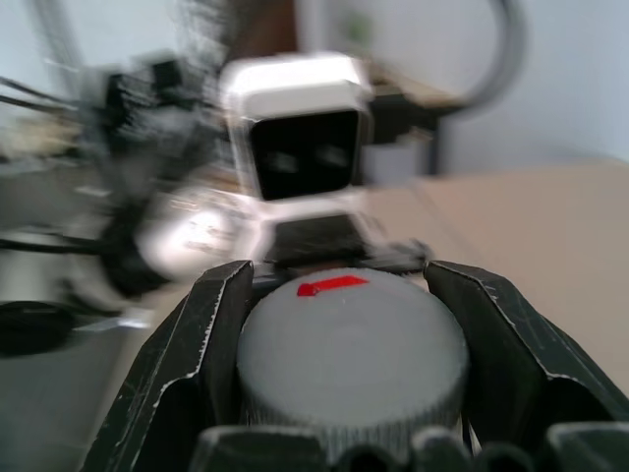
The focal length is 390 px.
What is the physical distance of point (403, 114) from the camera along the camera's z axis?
14.0 cm

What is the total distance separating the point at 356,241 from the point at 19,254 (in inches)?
8.22

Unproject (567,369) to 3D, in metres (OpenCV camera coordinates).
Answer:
(0.040, 0.020, 0.059)

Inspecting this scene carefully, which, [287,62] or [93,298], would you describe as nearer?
[287,62]

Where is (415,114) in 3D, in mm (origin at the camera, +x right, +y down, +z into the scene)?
(39, -45, 142)

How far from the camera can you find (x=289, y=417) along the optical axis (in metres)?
0.066

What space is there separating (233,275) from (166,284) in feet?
0.605

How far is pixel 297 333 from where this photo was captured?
0.081 m

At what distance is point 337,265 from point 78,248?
0.172 meters

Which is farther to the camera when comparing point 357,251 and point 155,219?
point 155,219

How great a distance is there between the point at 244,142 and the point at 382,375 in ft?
0.295

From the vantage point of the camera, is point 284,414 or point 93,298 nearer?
point 284,414

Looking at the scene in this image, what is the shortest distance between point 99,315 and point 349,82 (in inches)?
8.64

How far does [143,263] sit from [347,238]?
14.8cm

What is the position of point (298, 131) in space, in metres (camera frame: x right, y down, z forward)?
(-0.004, -0.036, 0.130)

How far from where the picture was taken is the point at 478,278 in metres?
0.078

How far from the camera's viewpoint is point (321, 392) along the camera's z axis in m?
0.069

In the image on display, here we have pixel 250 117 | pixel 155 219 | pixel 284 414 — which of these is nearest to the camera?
pixel 284 414

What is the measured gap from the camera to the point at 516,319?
0.066 meters

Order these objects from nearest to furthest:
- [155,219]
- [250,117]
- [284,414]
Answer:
[284,414], [250,117], [155,219]

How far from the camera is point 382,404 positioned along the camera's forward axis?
6.6cm

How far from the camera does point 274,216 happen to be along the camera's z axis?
0.156 m

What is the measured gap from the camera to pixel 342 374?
0.234ft
